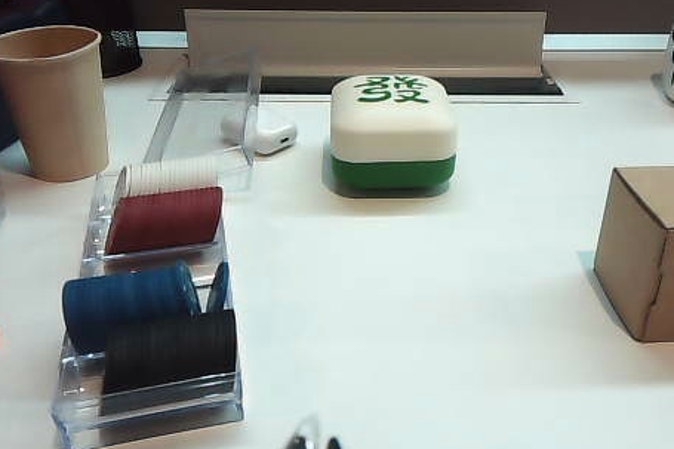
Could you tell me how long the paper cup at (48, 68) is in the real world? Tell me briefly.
The real-world length of the paper cup at (48, 68) comes to approximately 10.8 centimeters.
